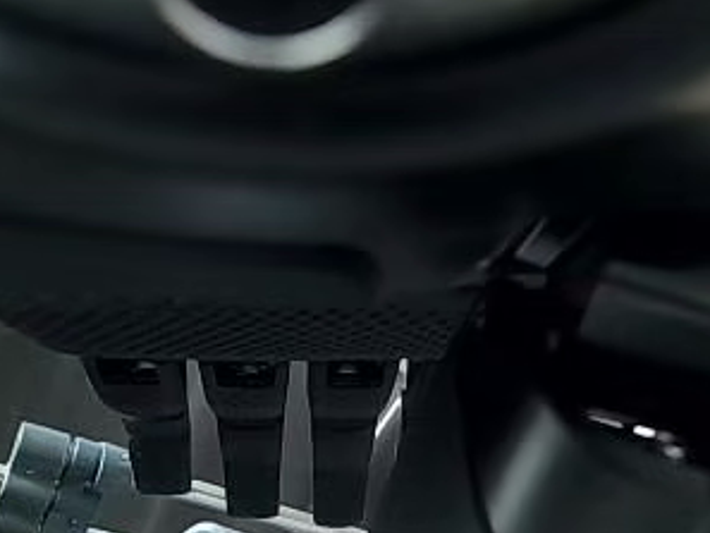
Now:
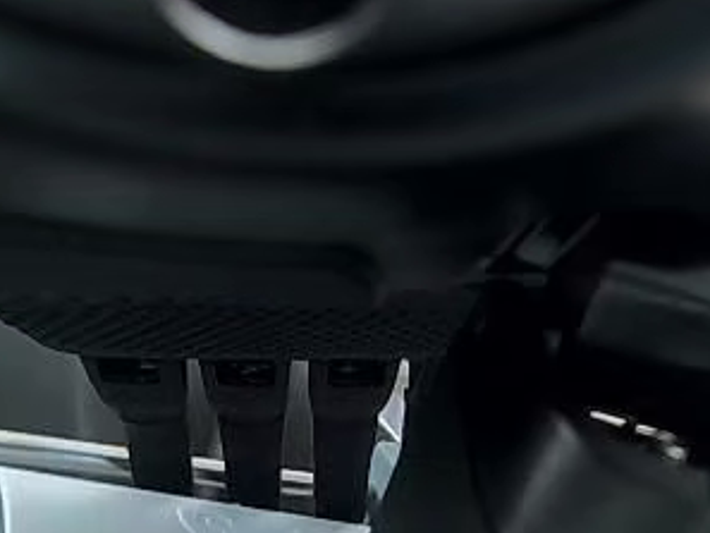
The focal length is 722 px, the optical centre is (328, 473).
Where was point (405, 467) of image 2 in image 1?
on the gripper
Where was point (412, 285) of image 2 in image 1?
on the gripper
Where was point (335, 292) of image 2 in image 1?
on the gripper
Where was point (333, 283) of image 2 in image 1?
on the gripper
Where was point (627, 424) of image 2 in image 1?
on the gripper
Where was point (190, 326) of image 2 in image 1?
on the gripper
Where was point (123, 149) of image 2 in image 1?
on the gripper
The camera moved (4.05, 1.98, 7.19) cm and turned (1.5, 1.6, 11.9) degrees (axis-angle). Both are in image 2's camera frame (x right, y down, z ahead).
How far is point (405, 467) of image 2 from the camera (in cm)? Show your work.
In image 1: it moves with the camera, so can't triangulate
Depth by eye ~ 7.8 cm
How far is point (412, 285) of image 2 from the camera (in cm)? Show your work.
In image 1: it moves with the camera, so can't triangulate
Depth by eye ~ 6.1 cm
